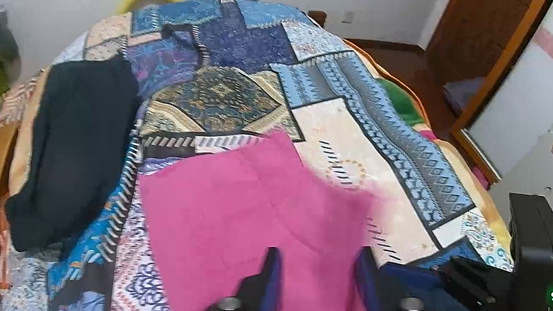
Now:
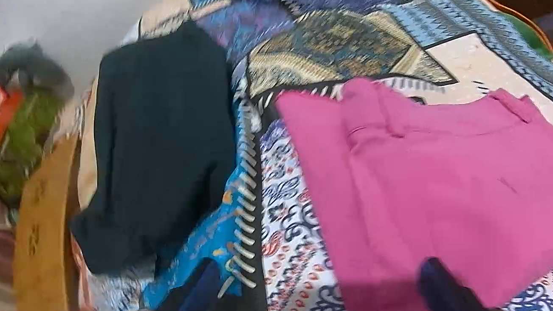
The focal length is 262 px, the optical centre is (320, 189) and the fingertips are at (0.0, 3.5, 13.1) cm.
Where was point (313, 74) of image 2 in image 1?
[184, 125]
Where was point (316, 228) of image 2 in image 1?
[147, 232]
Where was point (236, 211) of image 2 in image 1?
[111, 216]
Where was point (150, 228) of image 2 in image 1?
[60, 222]
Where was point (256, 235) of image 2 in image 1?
[119, 232]
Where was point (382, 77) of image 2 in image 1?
[233, 133]
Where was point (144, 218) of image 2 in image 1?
[56, 212]
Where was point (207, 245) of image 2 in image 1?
[89, 234]
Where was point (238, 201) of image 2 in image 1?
[114, 209]
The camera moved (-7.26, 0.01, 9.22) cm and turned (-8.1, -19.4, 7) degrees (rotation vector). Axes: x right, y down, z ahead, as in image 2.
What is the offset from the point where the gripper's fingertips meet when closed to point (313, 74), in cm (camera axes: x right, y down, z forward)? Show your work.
Same point in image 1: (184, 125)
Lens distortion: too large to triangulate
Depth: about 23.4 cm
Right of the camera: about -0.7 cm
Down from the camera: about -10.9 cm
From the fingertips = (right, down, depth) - fingertips = (-0.7, -10.9, 23.4) - (0.0, 3.5, 13.1) = (-0.7, -14.4, 10.3) cm
Would closing now pinch that exact spot? no
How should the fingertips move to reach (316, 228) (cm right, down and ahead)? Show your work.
Same point in image 1: (147, 232)
Lens distortion: too large to triangulate
Depth: about 14.2 cm
Right of the camera = (x - centre x) * depth / focal length = (316 - 320) * 14.2 / 262 = -0.2 cm
Down from the camera = (y - centre y) * depth / focal length = (228 - 189) * 14.2 / 262 = 2.1 cm
From the fingertips = (right, down, depth) - fingertips = (-0.2, 2.1, 14.2) - (0.0, 3.5, 13.1) = (-0.2, -1.4, 1.1) cm
Would closing now pinch that exact spot? maybe
